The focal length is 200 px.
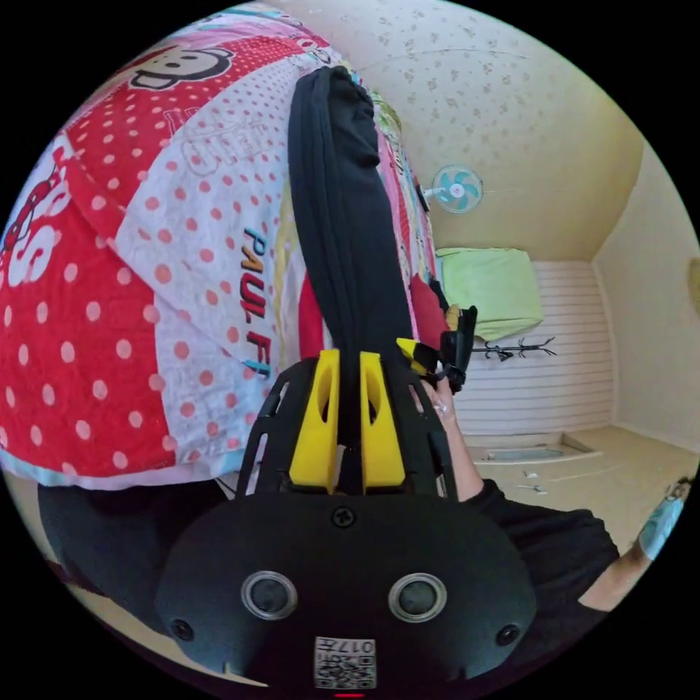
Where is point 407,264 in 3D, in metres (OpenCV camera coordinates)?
(0.129, -0.228, 0.466)

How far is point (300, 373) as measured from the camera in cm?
10.0

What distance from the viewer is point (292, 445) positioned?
6.9 centimetres

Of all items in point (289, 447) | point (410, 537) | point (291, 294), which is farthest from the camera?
point (291, 294)

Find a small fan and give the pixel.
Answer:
[456, 188]

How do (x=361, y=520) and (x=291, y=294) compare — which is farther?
(x=291, y=294)

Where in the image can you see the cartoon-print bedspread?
[146,292]

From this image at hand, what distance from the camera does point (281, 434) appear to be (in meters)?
0.072

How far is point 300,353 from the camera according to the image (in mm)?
137

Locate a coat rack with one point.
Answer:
(514, 350)

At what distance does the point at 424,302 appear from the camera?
0.461 metres

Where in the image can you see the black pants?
(351, 218)

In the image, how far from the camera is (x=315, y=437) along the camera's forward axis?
2.84 inches

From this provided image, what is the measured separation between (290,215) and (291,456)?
0.512 feet

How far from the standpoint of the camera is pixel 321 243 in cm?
15.5

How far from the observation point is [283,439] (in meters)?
0.071

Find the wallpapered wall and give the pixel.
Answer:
[511, 110]

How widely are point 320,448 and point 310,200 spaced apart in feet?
0.593

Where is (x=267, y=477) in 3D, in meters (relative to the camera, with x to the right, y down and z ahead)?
(-0.029, 0.040, 0.058)

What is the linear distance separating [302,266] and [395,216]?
43.2cm

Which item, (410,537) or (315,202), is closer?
(410,537)

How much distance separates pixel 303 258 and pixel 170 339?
4.55 inches

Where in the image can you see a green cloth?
[488,289]
